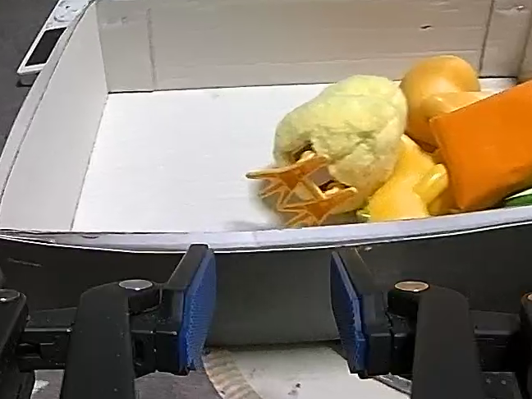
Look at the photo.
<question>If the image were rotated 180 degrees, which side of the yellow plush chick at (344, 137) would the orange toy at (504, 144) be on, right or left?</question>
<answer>left</answer>
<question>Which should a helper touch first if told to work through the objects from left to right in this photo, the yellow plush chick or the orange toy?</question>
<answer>the yellow plush chick</answer>
